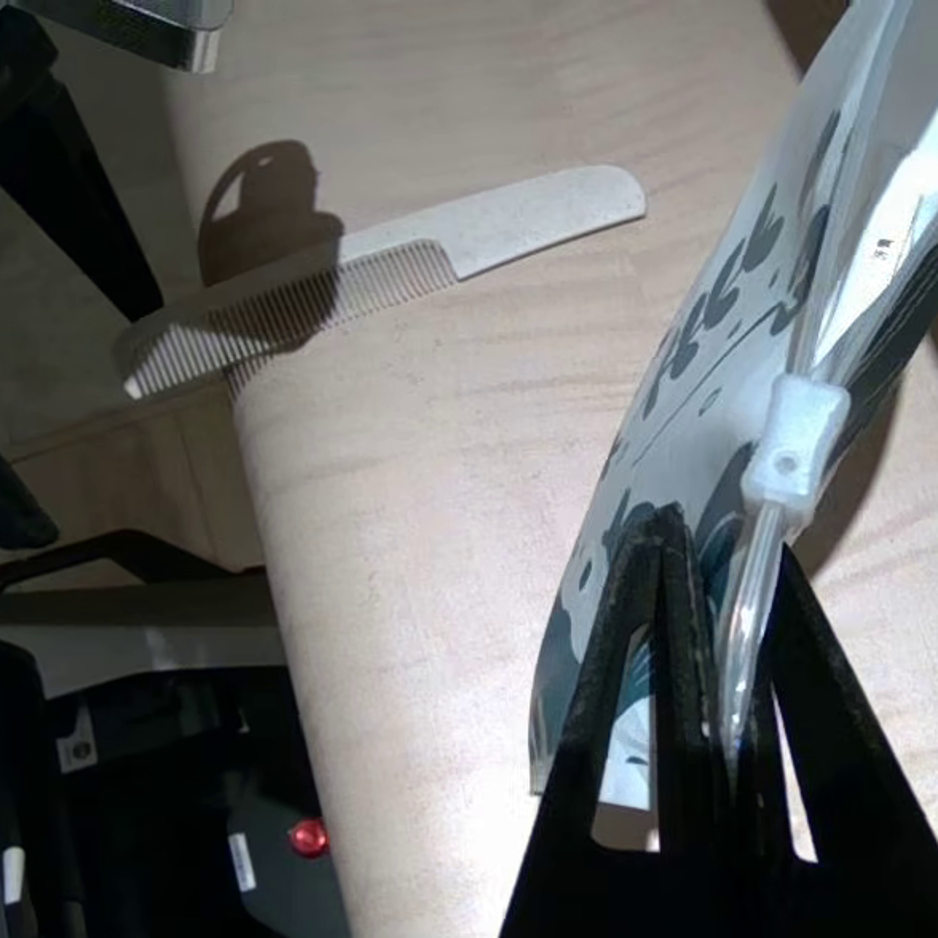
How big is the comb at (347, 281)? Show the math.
Actual size ≈ 16.9 cm
Endpoints: (119, 369), (628, 173)
Size in the image = √((628 − 119)² + (369 − 173)²) = 545 px
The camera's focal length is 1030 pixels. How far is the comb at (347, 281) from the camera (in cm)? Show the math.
Distance = focal length × actual size / size in the image = 1030 × 16.9 / 545 = 31.9 cm
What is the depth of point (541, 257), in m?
0.32
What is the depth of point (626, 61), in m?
0.36
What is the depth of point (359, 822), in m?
0.27
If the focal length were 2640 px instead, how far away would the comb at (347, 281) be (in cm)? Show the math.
Distance = focal length × actual size / size in the image = 2640 × 16.9 / 545 = 81.9 cm
